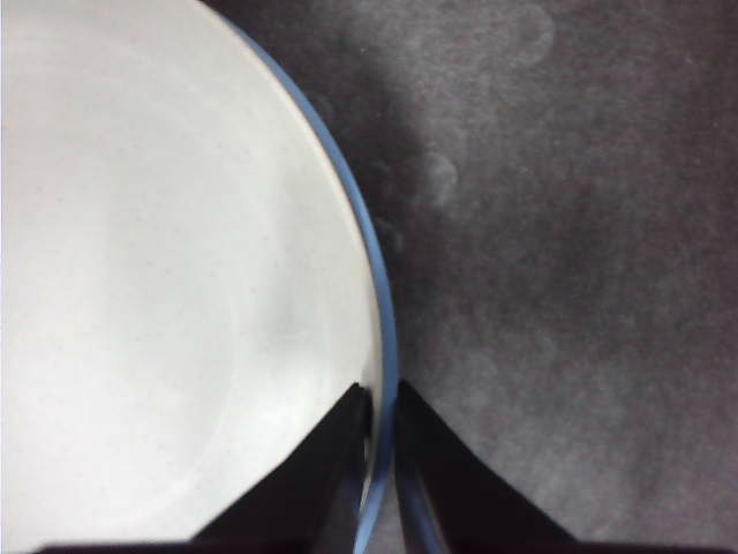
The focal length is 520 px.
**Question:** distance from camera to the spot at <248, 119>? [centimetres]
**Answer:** Around 13 centimetres

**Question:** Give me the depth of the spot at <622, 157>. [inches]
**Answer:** Around 5 inches

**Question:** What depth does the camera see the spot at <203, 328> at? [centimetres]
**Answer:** Around 14 centimetres

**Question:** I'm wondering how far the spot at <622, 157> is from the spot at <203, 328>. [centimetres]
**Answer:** Around 12 centimetres

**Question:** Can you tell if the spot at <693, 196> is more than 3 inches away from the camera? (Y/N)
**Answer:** Y

